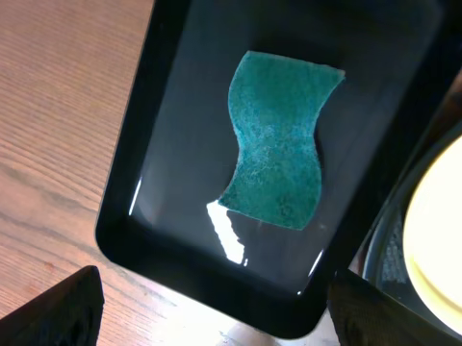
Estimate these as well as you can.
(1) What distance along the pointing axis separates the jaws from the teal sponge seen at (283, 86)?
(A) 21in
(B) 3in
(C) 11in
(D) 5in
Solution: D
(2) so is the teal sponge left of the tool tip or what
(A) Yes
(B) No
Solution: B
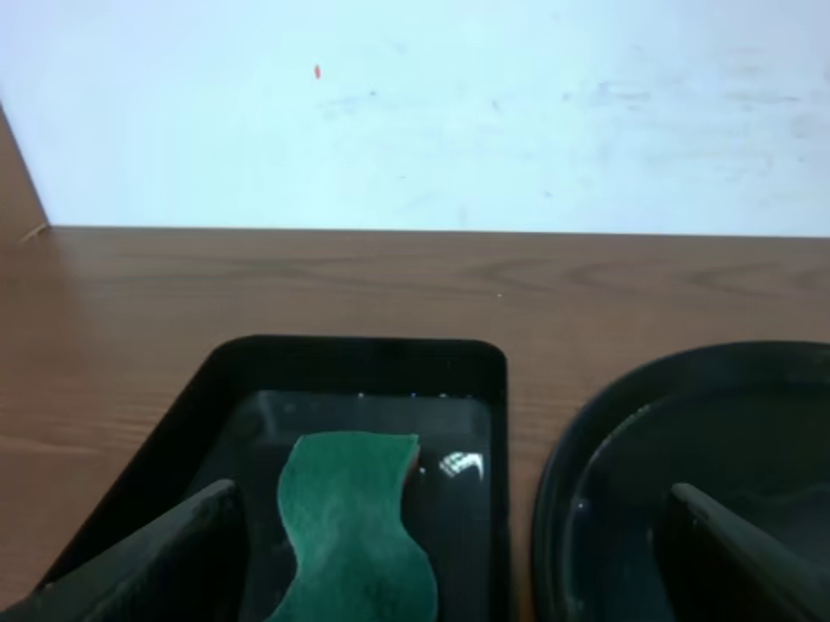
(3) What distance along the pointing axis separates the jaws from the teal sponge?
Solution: 3in.
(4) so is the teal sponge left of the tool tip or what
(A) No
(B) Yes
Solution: B
